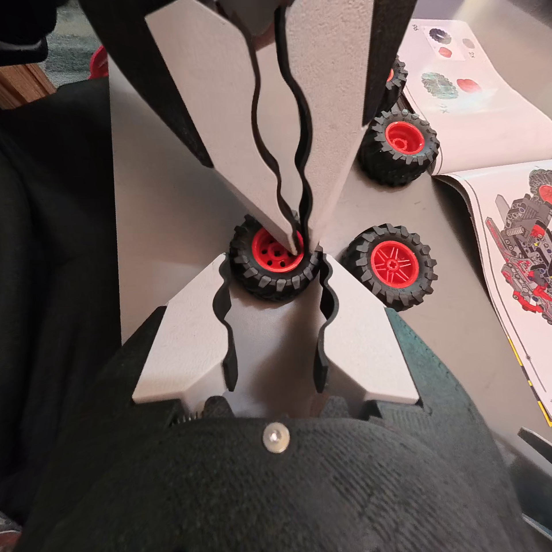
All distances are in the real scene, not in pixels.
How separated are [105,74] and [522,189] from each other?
1.193 metres

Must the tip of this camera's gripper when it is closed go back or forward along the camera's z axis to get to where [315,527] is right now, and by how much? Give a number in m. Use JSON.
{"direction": "back", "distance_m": 0.114}

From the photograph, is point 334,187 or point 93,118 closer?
point 334,187

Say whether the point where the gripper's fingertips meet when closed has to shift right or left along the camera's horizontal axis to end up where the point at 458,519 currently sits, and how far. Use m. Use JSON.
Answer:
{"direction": "right", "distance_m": 0.031}

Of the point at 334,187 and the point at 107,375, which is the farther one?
the point at 334,187

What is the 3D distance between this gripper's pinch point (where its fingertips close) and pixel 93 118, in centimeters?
24.9

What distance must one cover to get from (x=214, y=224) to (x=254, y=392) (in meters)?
0.111

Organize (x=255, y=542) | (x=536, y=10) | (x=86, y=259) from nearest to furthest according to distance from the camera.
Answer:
1. (x=255, y=542)
2. (x=86, y=259)
3. (x=536, y=10)

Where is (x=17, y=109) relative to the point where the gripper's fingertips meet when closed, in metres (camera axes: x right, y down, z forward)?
(-0.261, -0.154, 0.081)

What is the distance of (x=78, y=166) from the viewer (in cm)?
21.6

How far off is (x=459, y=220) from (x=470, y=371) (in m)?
0.114

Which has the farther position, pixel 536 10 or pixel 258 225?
pixel 536 10

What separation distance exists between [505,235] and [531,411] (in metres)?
0.120

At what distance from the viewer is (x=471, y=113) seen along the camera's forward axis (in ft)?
0.687

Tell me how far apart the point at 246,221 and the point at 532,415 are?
0.717 ft

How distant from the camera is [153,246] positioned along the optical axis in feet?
0.498

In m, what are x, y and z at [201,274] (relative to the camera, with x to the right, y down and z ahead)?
(-0.035, -0.001, 0.109)

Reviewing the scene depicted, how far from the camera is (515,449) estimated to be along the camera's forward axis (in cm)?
14.0

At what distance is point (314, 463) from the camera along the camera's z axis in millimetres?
46

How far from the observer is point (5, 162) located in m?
0.192

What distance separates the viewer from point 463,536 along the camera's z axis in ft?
0.124

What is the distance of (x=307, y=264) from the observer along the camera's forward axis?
5.36 inches

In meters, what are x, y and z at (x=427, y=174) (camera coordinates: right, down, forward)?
(0.129, -0.086, 0.196)

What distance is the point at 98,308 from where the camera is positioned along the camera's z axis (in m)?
0.190

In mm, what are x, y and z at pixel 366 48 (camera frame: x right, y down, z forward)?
(27, -68, 70)

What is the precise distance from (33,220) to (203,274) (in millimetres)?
194

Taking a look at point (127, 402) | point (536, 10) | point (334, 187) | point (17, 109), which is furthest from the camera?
point (536, 10)
